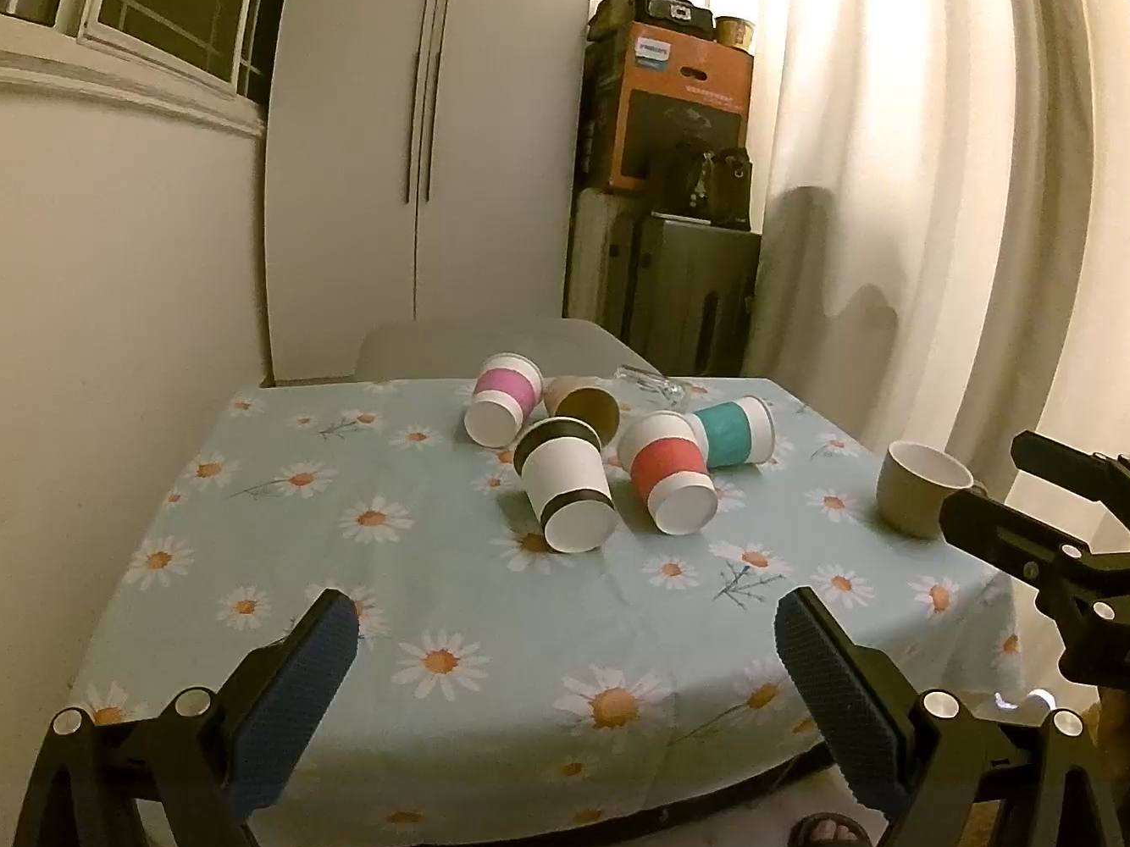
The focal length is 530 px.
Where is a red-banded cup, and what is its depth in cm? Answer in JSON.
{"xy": [659, 453], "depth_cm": 42.1}
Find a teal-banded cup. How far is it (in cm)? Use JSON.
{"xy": [734, 430], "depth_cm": 49.2}
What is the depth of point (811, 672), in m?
0.09
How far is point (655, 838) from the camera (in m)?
0.52
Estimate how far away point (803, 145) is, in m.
1.07
